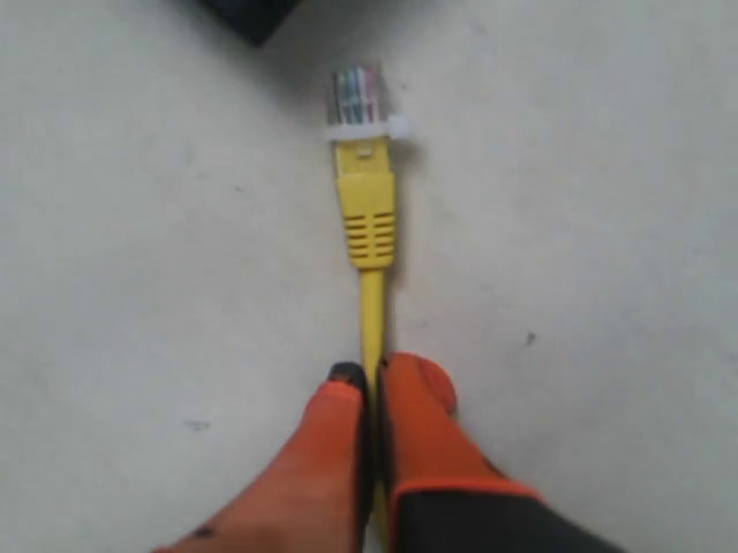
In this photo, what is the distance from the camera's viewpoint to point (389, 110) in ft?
0.397

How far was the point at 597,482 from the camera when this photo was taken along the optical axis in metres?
0.132

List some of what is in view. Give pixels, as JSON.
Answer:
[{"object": "yellow ethernet cable", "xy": [369, 220]}]

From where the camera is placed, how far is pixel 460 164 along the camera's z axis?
0.122 m

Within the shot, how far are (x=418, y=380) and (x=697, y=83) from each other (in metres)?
0.083

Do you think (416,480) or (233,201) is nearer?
(416,480)

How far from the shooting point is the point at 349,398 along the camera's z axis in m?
0.098

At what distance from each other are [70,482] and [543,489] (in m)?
0.112

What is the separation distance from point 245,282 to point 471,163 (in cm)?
5.7

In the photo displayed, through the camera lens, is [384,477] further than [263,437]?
No

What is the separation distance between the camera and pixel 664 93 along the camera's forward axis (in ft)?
0.386

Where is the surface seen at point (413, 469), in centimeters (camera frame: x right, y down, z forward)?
(0.6, 2.9, 7.6)

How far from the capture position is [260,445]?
0.134 m

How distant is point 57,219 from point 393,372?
3.27 inches

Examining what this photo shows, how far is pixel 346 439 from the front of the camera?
0.085m

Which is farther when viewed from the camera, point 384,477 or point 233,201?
point 233,201

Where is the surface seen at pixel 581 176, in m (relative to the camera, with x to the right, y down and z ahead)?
(0.045, -0.016, 0.121)

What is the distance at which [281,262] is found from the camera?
12.7cm
